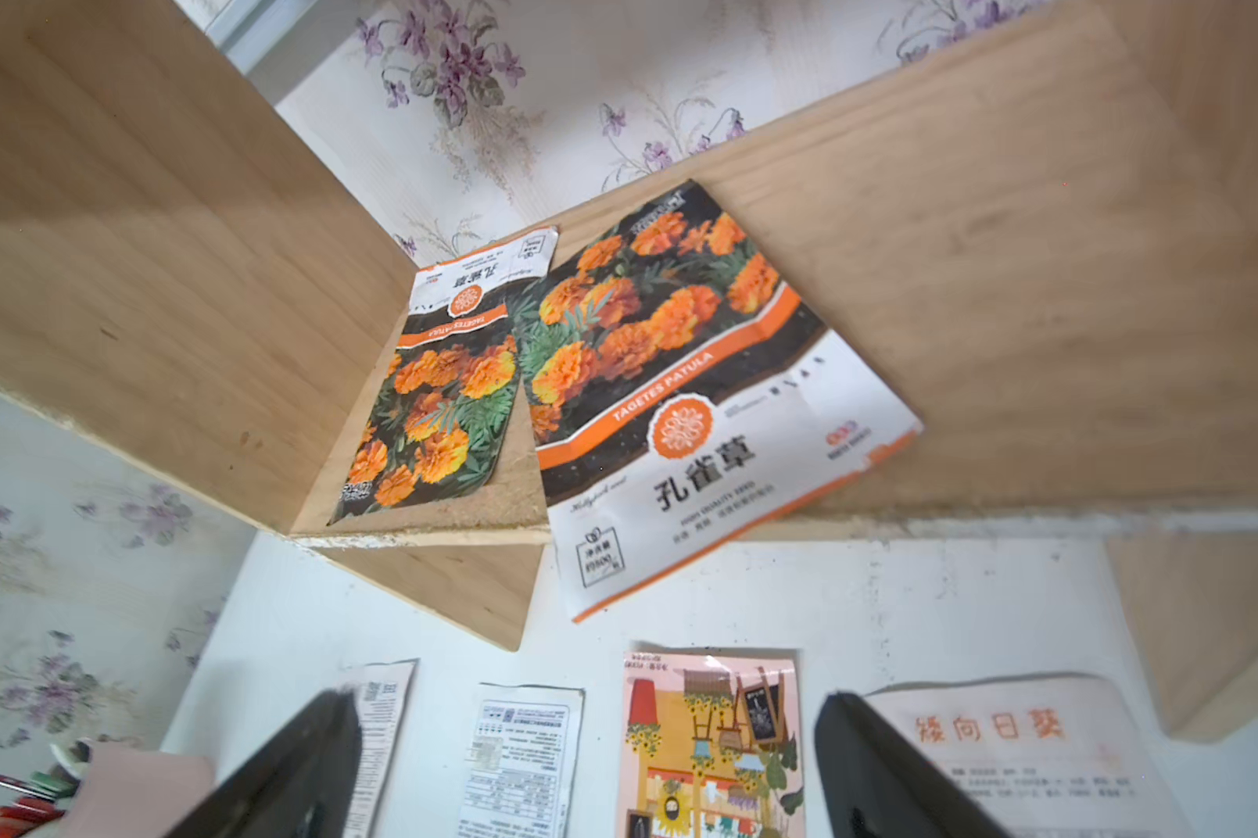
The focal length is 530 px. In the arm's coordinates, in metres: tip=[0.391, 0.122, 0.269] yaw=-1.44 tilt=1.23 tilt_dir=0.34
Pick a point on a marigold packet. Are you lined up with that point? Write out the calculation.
Marigold packet: pixel (708, 409)
Spot straight below the gripper: (681, 769)
Error right in the image ≈ 0.024 m
Error up in the image ≈ 0.096 m
Image right, in the arm's axes = (cos(yaw), sin(yaw)) = (cos(-1.44), sin(-1.44)) = (0.130, -0.991)
Image up, in the arm's axes = (-sin(yaw), cos(yaw)) = (0.991, 0.130)
Move = error right · image right + error up · image up = 0.024 · (0.130, -0.991) + 0.096 · (0.991, 0.130) = (0.098, -0.011) m
New position = tip + move = (0.391, 0.122) + (0.098, -0.011) = (0.489, 0.111) m
Length of the move = √(0.098² + (-0.011)²) = 0.099 m
Lined up (within 0.02 m)? 0.099 ≥ 0.02, so no
